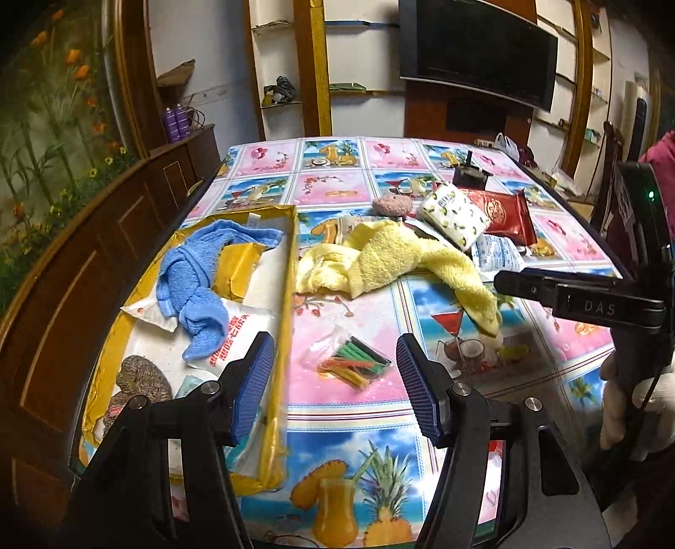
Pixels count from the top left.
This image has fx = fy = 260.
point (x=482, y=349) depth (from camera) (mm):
202
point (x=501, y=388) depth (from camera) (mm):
172
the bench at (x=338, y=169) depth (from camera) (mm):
488
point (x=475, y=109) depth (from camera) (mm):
1292
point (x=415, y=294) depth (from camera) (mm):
253
